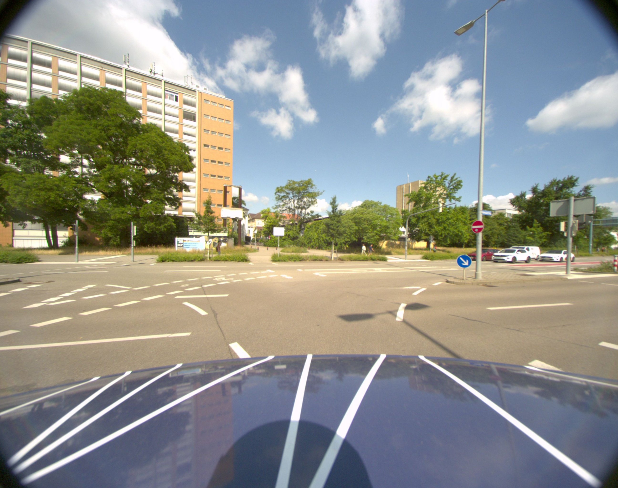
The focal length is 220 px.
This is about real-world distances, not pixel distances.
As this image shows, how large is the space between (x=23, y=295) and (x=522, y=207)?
82.8m

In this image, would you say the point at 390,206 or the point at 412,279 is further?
the point at 390,206

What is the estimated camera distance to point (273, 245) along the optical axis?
5578 cm

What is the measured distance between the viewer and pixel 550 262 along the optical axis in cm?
2320

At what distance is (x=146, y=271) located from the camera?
13.8 meters

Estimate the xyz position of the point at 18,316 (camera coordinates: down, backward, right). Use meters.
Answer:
(1.64, -5.09, -6.85)

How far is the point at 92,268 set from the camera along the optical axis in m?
15.1

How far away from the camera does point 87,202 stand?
73.7ft

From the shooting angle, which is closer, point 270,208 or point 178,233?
point 178,233

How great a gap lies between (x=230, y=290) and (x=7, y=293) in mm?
7128

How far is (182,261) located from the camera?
18868 mm

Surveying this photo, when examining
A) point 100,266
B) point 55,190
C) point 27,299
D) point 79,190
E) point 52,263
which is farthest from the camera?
point 79,190

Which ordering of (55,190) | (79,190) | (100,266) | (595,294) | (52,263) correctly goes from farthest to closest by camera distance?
(79,190)
(55,190)
(52,263)
(100,266)
(595,294)

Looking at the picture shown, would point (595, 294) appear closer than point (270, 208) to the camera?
Yes

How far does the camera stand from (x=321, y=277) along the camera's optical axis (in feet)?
36.2

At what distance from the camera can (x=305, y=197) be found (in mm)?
58242

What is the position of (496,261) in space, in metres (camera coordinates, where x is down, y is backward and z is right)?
(1.59, -23.34, 20.07)

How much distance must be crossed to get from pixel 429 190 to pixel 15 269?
52905 mm

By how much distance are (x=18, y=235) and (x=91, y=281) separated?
39.2 metres

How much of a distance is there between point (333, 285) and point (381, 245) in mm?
32721

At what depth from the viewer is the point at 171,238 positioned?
1311 inches

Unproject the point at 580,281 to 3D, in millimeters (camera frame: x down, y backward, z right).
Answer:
(1708, -10521, 13128)

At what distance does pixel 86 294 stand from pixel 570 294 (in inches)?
656
